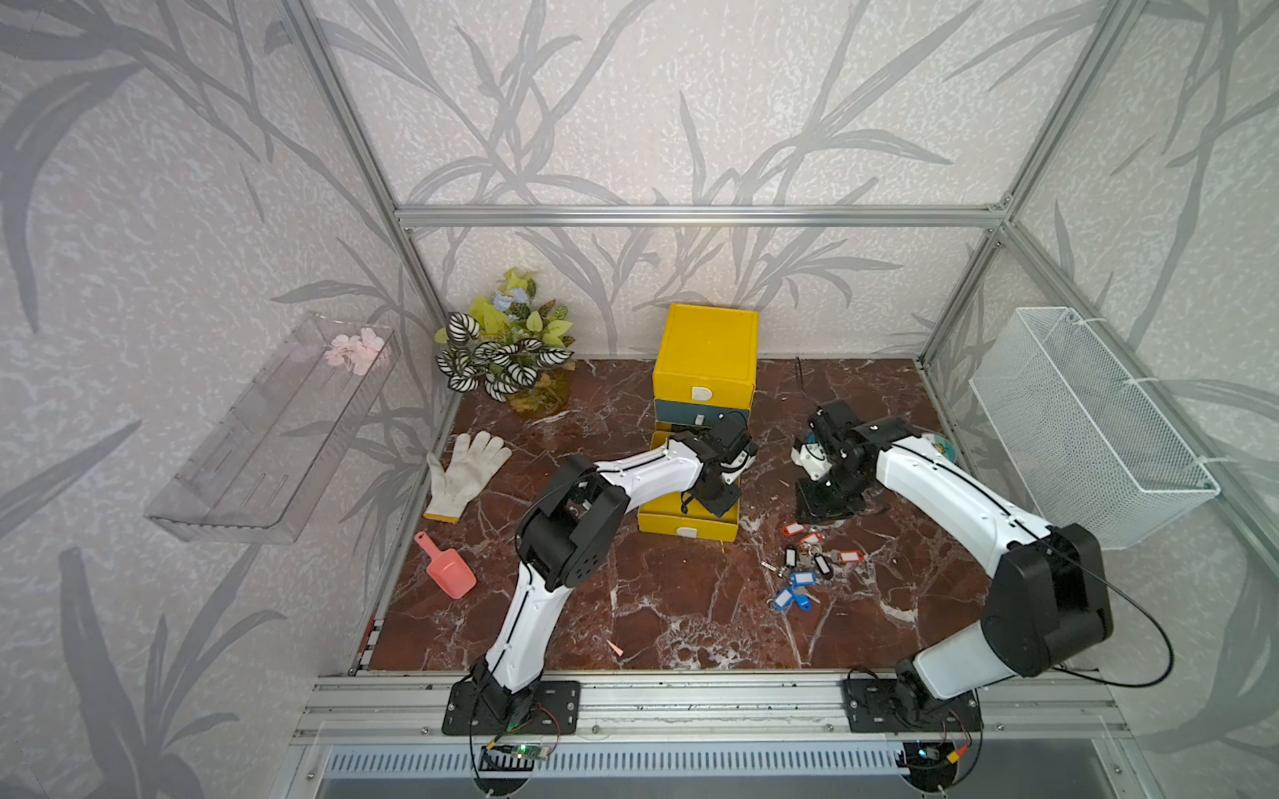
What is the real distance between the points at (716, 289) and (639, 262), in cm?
18.9
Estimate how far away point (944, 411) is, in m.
1.172
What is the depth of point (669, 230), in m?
1.012
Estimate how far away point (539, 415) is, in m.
1.109
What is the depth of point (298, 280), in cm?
74.6
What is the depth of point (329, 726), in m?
0.744
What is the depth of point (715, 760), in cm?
71.1
